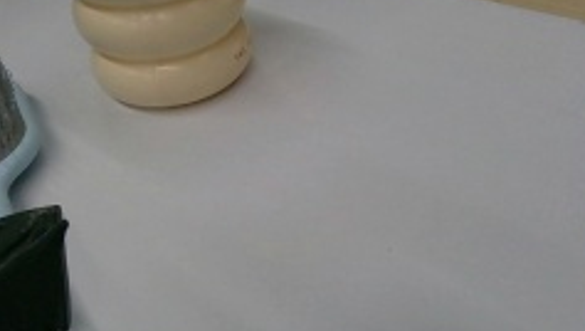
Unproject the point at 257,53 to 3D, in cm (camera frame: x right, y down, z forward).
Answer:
(-2.4, -7.6, 36.7)

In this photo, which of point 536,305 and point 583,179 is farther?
point 583,179

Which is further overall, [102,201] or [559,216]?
[102,201]

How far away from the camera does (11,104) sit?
30.3 cm

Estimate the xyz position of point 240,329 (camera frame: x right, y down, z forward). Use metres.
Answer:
(-0.020, 0.065, 0.208)

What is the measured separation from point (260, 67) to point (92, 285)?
0.591 feet

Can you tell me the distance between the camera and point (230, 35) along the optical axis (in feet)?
1.056

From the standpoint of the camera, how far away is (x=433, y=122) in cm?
29.4

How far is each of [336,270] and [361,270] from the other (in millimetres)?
10

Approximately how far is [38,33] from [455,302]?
374 millimetres

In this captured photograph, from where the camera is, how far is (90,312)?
22.1 cm

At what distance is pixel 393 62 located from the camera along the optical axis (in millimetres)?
343

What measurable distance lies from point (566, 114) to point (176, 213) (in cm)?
21.0

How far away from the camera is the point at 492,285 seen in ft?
0.696

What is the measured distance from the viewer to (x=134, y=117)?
323 mm

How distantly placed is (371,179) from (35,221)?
0.201m

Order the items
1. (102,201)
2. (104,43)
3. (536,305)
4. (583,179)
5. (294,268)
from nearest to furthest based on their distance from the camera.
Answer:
(536,305) < (294,268) < (583,179) < (102,201) < (104,43)

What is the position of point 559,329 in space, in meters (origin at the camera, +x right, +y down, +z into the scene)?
(0.097, 0.060, 0.195)

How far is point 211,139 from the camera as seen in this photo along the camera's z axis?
0.985 ft

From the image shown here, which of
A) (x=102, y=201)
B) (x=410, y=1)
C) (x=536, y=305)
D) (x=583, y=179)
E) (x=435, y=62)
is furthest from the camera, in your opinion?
(x=410, y=1)

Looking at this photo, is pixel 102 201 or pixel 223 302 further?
pixel 102 201

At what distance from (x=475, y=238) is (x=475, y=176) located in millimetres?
39

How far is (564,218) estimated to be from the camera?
0.234m
